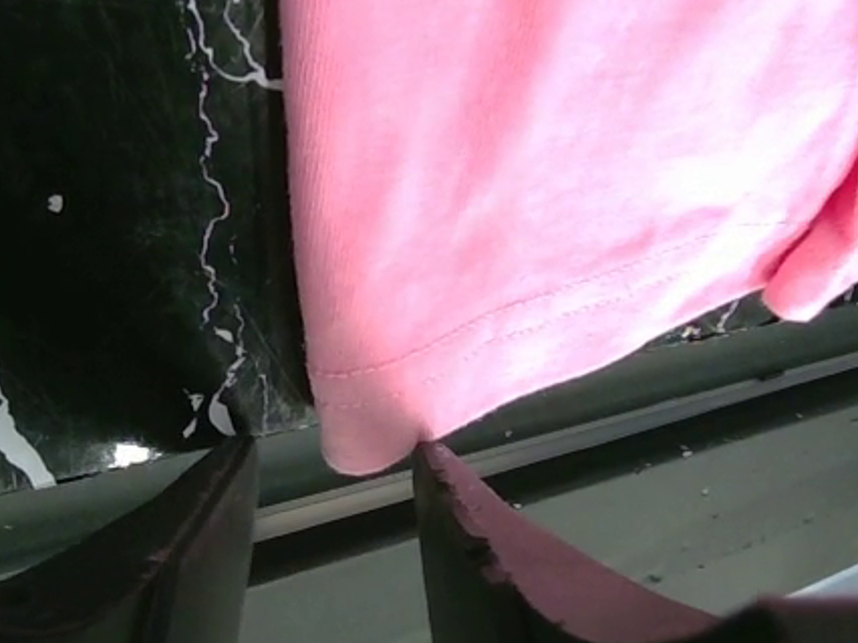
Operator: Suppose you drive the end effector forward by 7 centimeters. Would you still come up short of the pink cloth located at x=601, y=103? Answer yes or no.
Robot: no
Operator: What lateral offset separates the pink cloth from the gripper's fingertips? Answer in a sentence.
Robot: Lining my fingers up with the pink cloth takes a sideways move of 4.5 centimeters right.
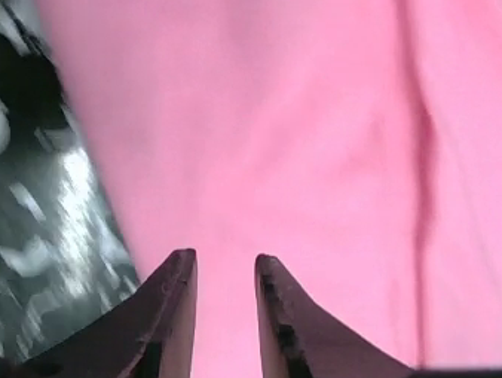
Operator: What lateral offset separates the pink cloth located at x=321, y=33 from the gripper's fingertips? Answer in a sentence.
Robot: Lining my fingers up with the pink cloth takes a sideways move of 3.3 centimeters right.
